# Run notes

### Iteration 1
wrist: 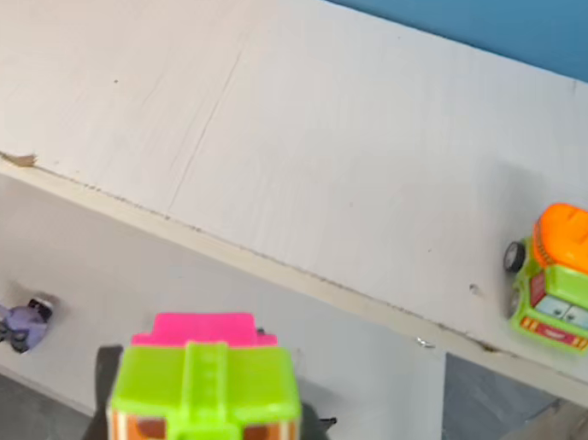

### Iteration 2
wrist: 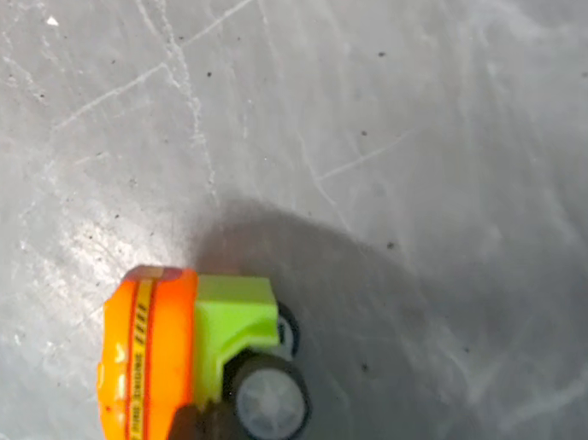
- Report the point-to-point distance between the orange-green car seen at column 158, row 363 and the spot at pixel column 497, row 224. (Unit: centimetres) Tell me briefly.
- Roughly 6.7 cm.
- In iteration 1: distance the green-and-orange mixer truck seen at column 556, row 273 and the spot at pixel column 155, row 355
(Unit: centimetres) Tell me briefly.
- Around 21.5 cm.
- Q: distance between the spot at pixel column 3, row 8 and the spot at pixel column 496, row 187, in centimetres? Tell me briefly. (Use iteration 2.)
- Roughly 12.3 cm in a straight line.
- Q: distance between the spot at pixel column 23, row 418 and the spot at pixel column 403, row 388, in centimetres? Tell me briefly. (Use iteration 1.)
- Just about 34.1 cm.
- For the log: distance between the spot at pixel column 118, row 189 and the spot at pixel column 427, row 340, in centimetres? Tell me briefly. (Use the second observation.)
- It comes to 7.3 cm.
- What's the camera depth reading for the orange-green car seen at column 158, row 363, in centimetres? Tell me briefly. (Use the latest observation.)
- It's about 10.0 cm away.
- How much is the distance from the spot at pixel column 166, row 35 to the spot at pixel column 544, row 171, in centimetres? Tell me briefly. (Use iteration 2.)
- It's about 8.2 cm.
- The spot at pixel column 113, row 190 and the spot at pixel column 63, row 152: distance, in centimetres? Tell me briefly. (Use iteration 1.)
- Just about 3.3 cm.
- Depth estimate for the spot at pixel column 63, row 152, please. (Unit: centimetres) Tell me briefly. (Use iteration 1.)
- Depth: 26.4 cm.
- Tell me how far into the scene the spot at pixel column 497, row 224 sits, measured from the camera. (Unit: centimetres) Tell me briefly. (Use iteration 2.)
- I'd say 11.8 cm.
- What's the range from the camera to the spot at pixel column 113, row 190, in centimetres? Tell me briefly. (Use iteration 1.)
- 25.9 cm.
